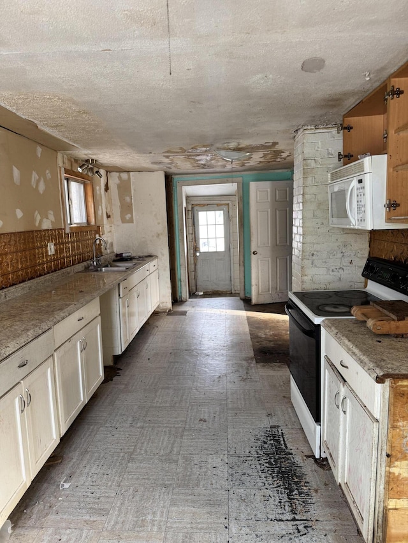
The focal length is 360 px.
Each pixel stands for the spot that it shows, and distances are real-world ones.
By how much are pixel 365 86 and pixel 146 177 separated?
3830 mm

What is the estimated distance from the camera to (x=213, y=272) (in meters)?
7.52

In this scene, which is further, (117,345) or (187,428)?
(117,345)

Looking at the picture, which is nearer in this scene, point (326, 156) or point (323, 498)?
point (323, 498)

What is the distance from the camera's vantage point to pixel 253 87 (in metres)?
2.09

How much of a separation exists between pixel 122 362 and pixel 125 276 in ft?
2.93

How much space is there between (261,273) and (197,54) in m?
4.44

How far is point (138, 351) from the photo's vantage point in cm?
403

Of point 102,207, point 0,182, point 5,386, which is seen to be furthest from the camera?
point 102,207

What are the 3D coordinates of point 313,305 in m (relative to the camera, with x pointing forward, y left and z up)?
(2.32, -0.71, -0.22)

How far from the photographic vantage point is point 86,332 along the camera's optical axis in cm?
265

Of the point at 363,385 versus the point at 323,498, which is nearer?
the point at 363,385

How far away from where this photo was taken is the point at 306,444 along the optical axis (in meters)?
2.28

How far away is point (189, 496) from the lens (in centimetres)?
190

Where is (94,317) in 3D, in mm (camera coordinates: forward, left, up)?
(2824, 861, -359)

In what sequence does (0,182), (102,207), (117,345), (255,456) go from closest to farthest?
(255,456) → (0,182) → (117,345) → (102,207)

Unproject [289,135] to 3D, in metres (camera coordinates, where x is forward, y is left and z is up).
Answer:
(3.37, -0.79, 1.27)

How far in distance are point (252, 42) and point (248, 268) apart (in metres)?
5.03

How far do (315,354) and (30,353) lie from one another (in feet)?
5.01

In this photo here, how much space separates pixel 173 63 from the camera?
68.2 inches

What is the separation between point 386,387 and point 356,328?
51 centimetres

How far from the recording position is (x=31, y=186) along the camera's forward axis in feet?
10.1

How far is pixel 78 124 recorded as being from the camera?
8.95 feet
